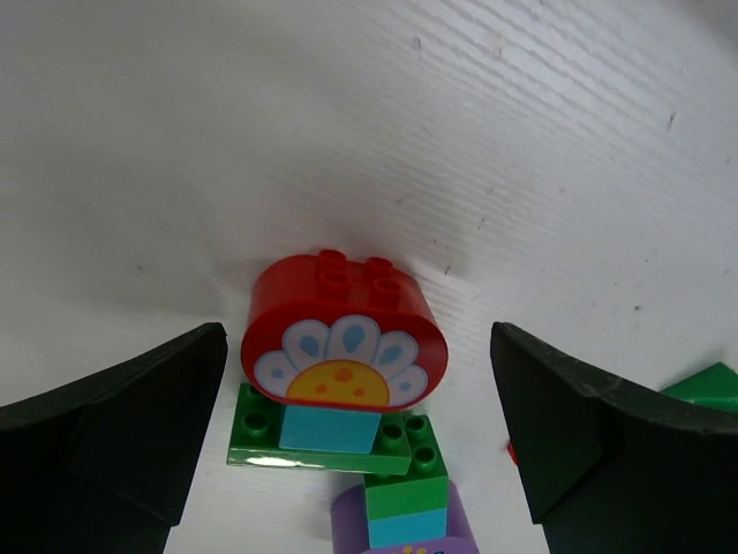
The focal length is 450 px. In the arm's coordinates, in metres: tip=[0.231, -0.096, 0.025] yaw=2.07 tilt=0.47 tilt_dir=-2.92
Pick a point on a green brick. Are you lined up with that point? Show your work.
Green brick: at (257, 421)
Spot straight below the gripper: (354, 332)
Gap right in the image: about -0.034 m
Gap up in the image: about -0.029 m
Image right, in the arm's axes = (cos(yaw), sin(yaw)) = (cos(2.07), sin(2.07)) = (-0.479, 0.878)
Image up, in the arm's axes = (-sin(yaw), cos(yaw)) = (-0.878, -0.479)
Move = gap right * image right + gap up * image up = -0.034 * (-0.479, 0.878) + (-0.029) * (-0.878, -0.479) = (0.042, -0.016) m
Goal = tip + move = (0.231, -0.096) + (0.042, -0.016) = (0.273, -0.112) m
Length of the move = sqrt(0.042^2 + (-0.016)^2) = 0.045 m
Lined up (within 0.02 m)? 0.045 >= 0.02, so no
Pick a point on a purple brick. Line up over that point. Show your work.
Purple brick: at (349, 508)
Spot straight below the gripper: (354, 332)
Gap right in the image: about -0.003 m
Gap up in the image: about -0.097 m
Image right, in the arm's axes = (cos(yaw), sin(yaw)) = (cos(2.07), sin(2.07)) = (-0.479, 0.878)
Image up, in the arm's axes = (-sin(yaw), cos(yaw)) = (-0.878, -0.479)
Move = gap right * image right + gap up * image up = -0.003 * (-0.479, 0.878) + (-0.097) * (-0.878, -0.479) = (0.087, 0.044) m
Goal = tip + move = (0.231, -0.096) + (0.087, 0.044) = (0.318, -0.052) m
Length of the move = sqrt(0.087^2 + 0.044^2) = 0.097 m
Already lined up (within 0.02 m)? 0.097 >= 0.02, so no
